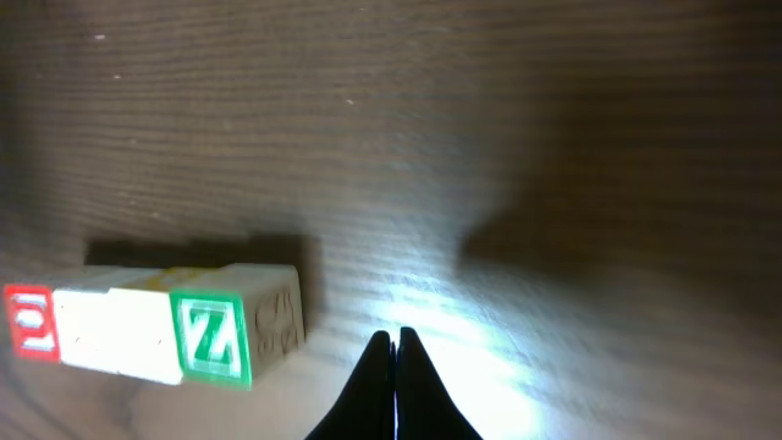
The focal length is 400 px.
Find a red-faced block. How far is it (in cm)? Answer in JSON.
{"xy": [28, 298], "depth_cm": 15.3}
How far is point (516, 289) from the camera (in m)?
0.118
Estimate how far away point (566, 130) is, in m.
0.107
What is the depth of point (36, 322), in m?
0.154
